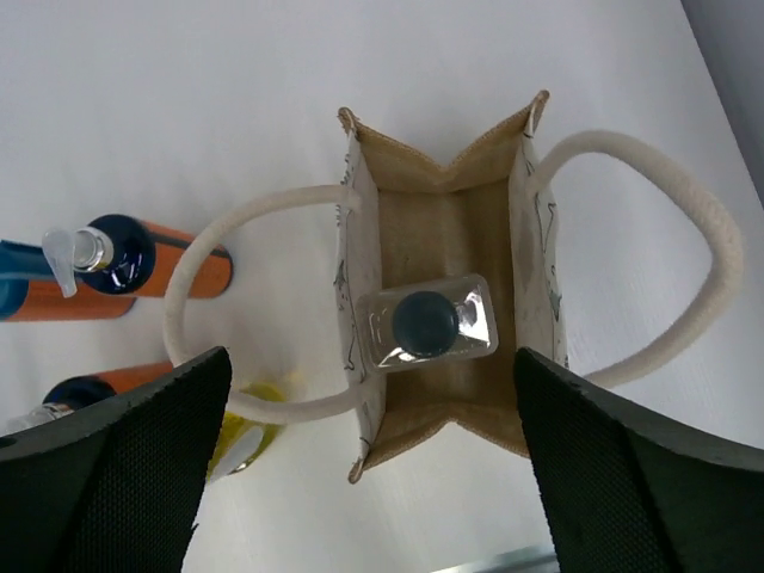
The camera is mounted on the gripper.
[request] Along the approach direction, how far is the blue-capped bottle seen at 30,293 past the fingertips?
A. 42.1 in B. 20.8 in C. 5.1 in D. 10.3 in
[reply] C.
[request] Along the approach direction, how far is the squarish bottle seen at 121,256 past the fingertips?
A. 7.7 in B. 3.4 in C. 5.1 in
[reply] C.
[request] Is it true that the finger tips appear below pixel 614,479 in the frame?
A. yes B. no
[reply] B.
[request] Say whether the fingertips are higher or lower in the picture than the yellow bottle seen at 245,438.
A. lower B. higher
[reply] B.
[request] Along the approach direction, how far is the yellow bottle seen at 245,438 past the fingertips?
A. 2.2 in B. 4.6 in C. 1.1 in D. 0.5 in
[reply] A.
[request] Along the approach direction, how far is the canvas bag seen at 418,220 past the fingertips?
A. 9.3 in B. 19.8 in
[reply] A.
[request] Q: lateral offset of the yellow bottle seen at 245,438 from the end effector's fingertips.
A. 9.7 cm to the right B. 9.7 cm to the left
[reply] B.
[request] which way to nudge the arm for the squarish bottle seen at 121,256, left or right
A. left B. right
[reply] A.
